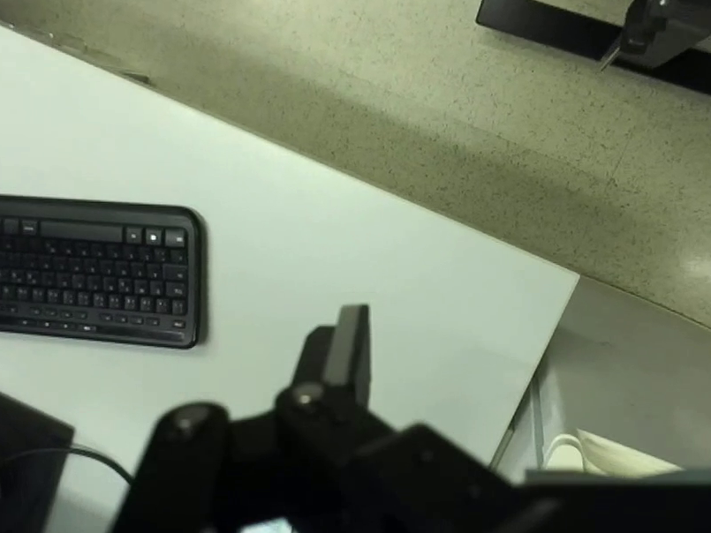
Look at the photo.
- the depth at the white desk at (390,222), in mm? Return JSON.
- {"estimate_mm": 719}
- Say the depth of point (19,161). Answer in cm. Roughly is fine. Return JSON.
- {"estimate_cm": 83}
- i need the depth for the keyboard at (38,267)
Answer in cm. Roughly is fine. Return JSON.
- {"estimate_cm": 83}
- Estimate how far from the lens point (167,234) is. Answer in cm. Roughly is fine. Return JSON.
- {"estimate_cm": 78}
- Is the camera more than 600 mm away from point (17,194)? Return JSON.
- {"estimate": true}
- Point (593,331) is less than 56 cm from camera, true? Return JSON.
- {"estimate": false}
